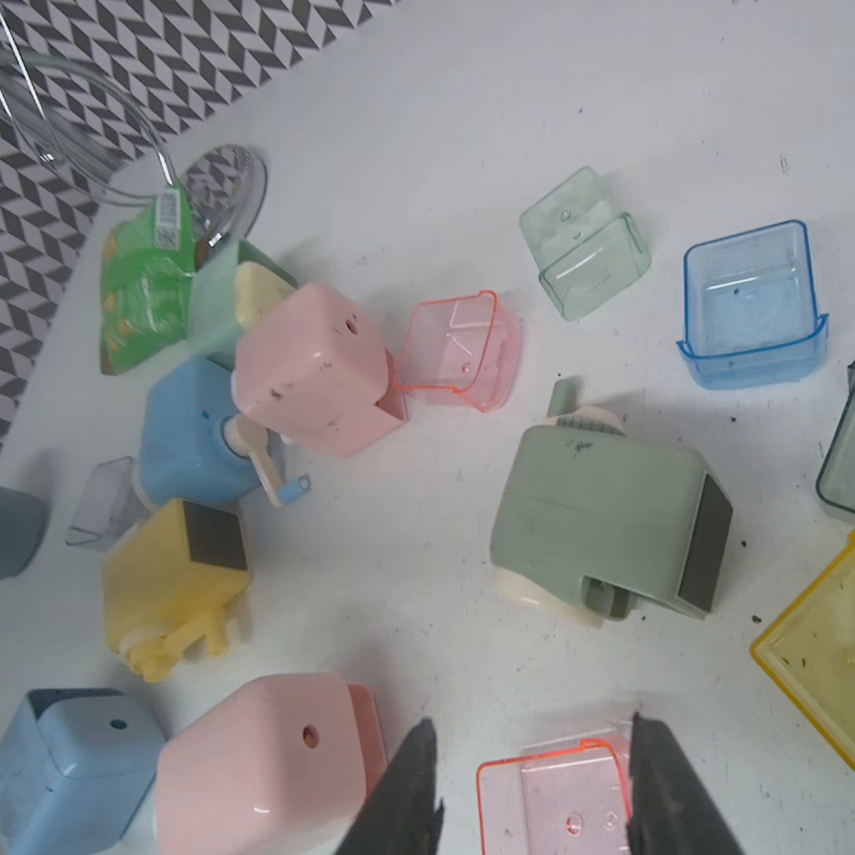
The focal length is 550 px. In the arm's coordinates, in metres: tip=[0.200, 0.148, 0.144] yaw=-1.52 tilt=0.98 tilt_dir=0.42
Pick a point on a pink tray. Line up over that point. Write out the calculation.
Pink tray: at (564, 820)
Going straight down, the gripper lands at: (679, 716)
Error right in the image ≈ -0.047 m
Error up in the image ≈ -0.035 m
Image right, in the arm's axes = (cos(yaw), sin(yaw)) = (cos(-1.52), sin(-1.52)) = (0.051, -0.999)
Image up, in the arm's axes = (-sin(yaw), cos(yaw)) = (0.999, 0.051)
Move = error right × image right + error up × image up = -0.047 × (0.051, -0.999) + (-0.035) × (0.999, 0.051) = (-0.037, 0.045) m
Target = tip + move = (0.200, 0.148) + (-0.037, 0.045) = (0.163, 0.193) m
Length of the move = √((-0.037)² + 0.045²) = 0.058 m
Lined up before moving (within 0.02 m)? 0.058 ≥ 0.02, so no
